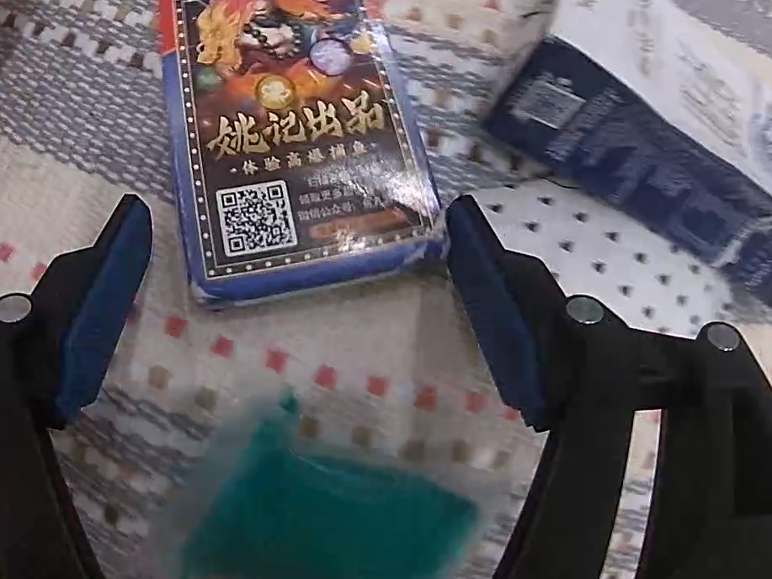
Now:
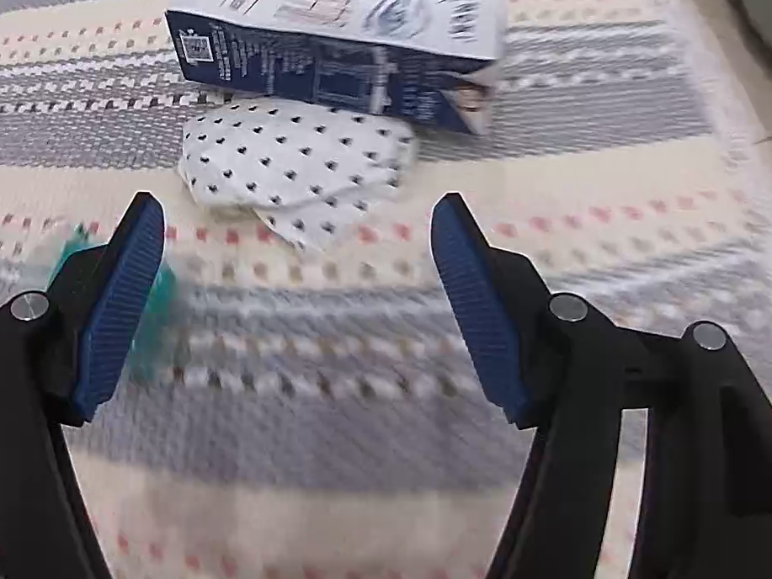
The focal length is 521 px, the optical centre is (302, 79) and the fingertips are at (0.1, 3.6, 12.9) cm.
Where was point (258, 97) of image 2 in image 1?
[588, 198]
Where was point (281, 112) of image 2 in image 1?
[623, 239]
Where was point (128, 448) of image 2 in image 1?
out of view
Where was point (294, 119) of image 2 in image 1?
[638, 257]
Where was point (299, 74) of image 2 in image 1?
[666, 195]
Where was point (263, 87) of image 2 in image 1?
[606, 192]
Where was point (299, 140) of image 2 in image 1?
[643, 294]
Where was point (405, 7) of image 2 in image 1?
out of view
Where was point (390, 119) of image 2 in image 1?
[718, 274]
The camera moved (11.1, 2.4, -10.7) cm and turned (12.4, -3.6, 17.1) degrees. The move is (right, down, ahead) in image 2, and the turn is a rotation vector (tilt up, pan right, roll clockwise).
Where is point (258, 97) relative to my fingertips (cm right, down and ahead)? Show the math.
Same point in image 1: (588, 198)
Lens distortion: significant, but it mostly cancels in the depth
With the camera's turn undone = (588, 198) rotated by (-12.4, 3.6, -17.1) degrees = (693, 223)
Parallax in x = 693 − 258 = 435 px
Pixels from centre = 693 − 302 = 391 px
Depth = (focal length × move right − pixels from centre × move ahead) / parallax = (521 × 11.1 − 391 × (-10.7)) / 435 = (5783.1 − (-4183.7)) / 435 = 9966.8 / 435 = 22.9 cm
Right of the camera = (x − centre x) × depth / focal length = (258 − 302) × 22.9 / 521 = -1.9 cm
Down from the camera = (y − centre y) × depth / focal length = (97 − 79) × 22.9 / 521 = 0.8 cm
From the fingertips = (right, down, depth) − fingertips = (-1.9, 0.8, 22.9) − (0.1, 3.6, 12.9) = (-2.0, -2.8, 10.0) cm
Between the fingers? no
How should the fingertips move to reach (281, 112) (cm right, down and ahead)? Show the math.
Same point in image 1: (623, 239)
Lens distortion: too large to triangulate
Depth ≈ 20.5 cm
Right of the camera = (x − centre x) × depth / focal length = (281 − 302) × 20.5 / 521 = -0.8 cm
Down from the camera = (y − centre y) × depth / focal length = (112 − 79) × 20.5 / 521 = 1.3 cm
From the fingertips = (right, down, depth) − fingertips = (-0.8, 1.3, 20.5) − (0.1, 3.6, 12.9) = (-0.9, -2.3, 7.6) cm
Between the fingers? no
